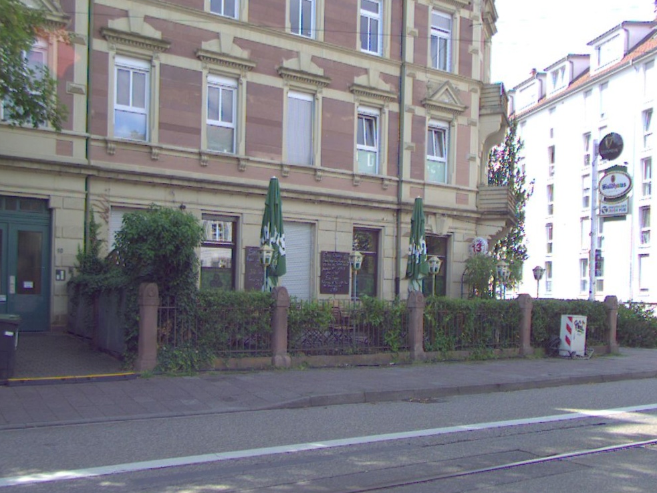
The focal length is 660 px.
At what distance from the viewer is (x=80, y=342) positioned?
13675 mm

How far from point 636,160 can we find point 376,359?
32966mm

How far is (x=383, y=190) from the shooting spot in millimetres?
21836

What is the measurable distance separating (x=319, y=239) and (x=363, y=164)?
3098 mm

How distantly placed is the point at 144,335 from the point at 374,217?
1194 cm

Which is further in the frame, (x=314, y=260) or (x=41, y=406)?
(x=314, y=260)

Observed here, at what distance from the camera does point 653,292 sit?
3879cm

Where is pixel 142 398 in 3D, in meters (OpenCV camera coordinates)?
(-2.60, 2.03, 8.87)

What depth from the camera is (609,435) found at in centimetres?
742

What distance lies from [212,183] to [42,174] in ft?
14.8

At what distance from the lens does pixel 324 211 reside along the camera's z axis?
20419 mm

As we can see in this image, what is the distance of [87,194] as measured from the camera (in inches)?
638

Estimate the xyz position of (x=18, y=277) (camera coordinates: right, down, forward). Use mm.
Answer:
(-8970, 830, 18304)

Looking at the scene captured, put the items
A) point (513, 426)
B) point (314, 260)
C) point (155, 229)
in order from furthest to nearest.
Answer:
point (314, 260), point (155, 229), point (513, 426)

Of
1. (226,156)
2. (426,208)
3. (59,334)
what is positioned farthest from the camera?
(426,208)

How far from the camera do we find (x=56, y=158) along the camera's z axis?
1563cm

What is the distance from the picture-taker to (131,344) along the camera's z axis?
37.1ft

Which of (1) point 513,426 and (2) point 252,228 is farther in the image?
(2) point 252,228

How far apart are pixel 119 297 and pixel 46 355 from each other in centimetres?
173

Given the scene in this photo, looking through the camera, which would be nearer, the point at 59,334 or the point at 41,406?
the point at 41,406

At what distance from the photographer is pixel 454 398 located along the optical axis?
33.5ft

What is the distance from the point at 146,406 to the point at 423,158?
16.3m

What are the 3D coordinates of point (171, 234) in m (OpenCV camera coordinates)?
(-2.60, -0.20, 10.72)
